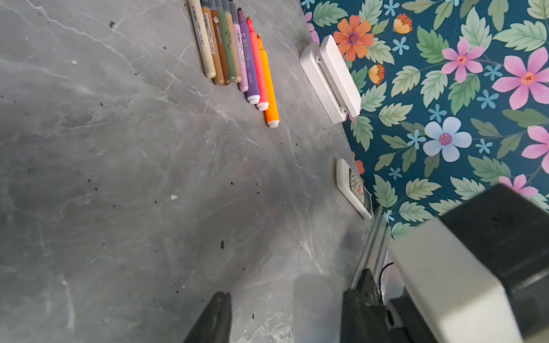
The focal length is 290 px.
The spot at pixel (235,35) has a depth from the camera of 33.6 cm.
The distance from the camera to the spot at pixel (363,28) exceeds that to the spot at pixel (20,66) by 42.6 cm.
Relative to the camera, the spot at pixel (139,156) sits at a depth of 21.8 cm.
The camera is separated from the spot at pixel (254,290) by 28.5 cm.
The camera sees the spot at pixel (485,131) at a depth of 54.7 cm.
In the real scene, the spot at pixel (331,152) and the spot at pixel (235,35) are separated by 26.6 cm, point to point.
